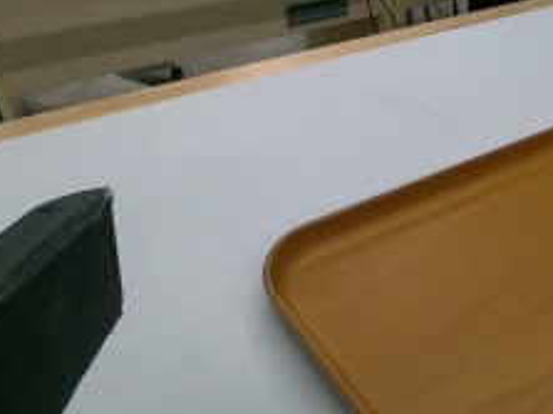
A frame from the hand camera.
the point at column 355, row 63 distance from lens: 17.7 inches
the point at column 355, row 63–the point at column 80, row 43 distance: 42.1 inches
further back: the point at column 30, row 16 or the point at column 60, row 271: the point at column 30, row 16
